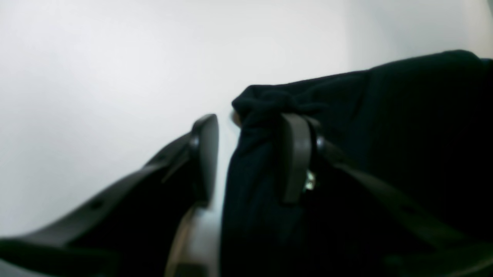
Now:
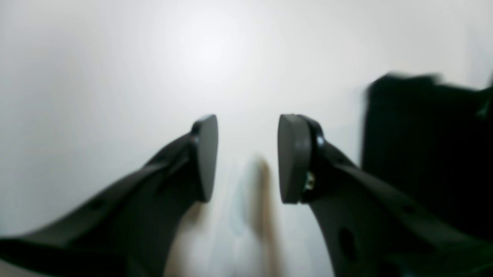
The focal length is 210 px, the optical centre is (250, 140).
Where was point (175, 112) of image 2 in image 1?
out of view
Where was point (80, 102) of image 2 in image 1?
out of view
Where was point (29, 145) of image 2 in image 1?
out of view
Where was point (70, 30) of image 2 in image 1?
out of view
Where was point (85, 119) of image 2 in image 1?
out of view
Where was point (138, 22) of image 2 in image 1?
out of view
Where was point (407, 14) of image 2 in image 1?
out of view
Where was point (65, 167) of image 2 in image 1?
out of view
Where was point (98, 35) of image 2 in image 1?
out of view
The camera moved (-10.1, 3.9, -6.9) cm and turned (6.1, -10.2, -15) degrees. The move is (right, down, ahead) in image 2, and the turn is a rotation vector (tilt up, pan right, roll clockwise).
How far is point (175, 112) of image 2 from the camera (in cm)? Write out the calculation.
In image 1: out of view, so can't triangulate
Estimated depth: about 14.2 cm
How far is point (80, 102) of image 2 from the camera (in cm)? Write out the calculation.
In image 1: out of view, so can't triangulate
Estimated depth: about 12.9 cm
